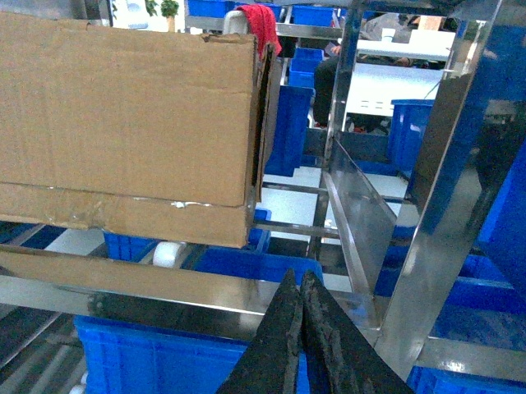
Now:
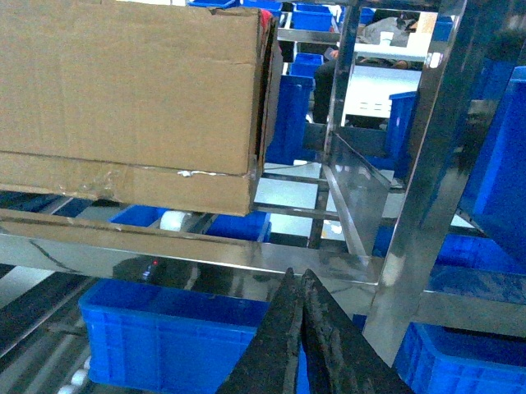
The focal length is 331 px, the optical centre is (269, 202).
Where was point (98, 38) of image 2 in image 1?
[84, 65]
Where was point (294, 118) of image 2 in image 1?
[294, 128]
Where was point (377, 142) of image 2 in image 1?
[379, 147]
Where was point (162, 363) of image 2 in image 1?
[159, 381]
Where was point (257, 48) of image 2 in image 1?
[253, 76]
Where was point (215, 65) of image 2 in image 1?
[209, 94]
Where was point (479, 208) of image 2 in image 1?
[486, 236]
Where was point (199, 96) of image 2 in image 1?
[192, 126]
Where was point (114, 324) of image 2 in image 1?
[110, 343]
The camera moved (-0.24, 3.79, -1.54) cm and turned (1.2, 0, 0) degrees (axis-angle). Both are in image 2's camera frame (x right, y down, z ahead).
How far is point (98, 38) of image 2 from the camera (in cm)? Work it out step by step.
Match in image 1: (84, 65)
Lens distortion: small
Corrected for the turn = (84, 65) rotated by (-1.2, 0, 0) degrees = (86, 73)
Disparity in y = 73 − 38 = 35 px
Pixels from centre = 73 − 202 = -129 px
Depth = (focal length × move down − pixels from centre × move ahead) / disparity = (331 × 3.79 − (-129) × (-1.54)) / 35 = (1254.49 − 198.66) / 35 = 1055.83 / 35 = 30.2 cm
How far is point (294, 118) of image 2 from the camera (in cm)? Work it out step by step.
Match in image 1: (294, 128)
Lens distortion: small
Corrected for the turn = (294, 128) rotated by (-1.2, 0, 0) degrees = (294, 135)
Disparity in y = 135 − 118 = 17 px
Pixels from centre = 135 − 202 = -67 px
Depth = (focal length × move down − pixels from centre × move ahead) / disparity = (331 × 3.79 − (-67) × (-1.54)) / 17 = (1254.49 − 103.18) / 17 = 1151.31 / 17 = 67.7 cm
